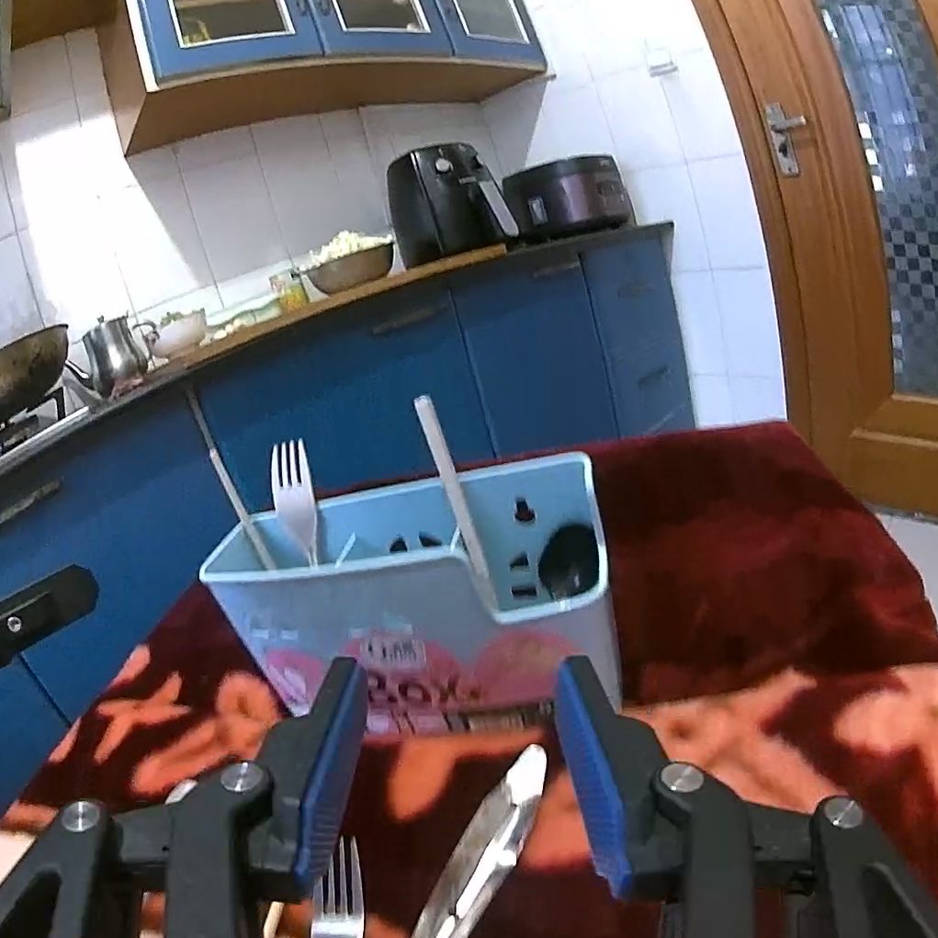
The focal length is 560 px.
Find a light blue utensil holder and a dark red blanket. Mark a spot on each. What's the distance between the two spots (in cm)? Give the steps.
Light blue utensil holder: pixel (453, 663), depth ~ 24.3 cm
Dark red blanket: pixel (785, 651), depth ~ 25.6 cm
Gap in the image plane ~ 17.4 cm
Depth gap = 25.6 - 24.3 = 1.3 cm
Distance = sqrt(gap in the image plane**2 + depth gap**2) = sqrt(17.4**2 + 1.3**2) = 17.4 cm
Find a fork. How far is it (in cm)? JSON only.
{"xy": [341, 892], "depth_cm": 19.2}
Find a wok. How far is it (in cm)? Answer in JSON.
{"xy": [14, 378], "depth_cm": 61.2}
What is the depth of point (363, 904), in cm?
18.6
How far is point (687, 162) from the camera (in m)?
1.120
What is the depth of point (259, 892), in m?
0.063
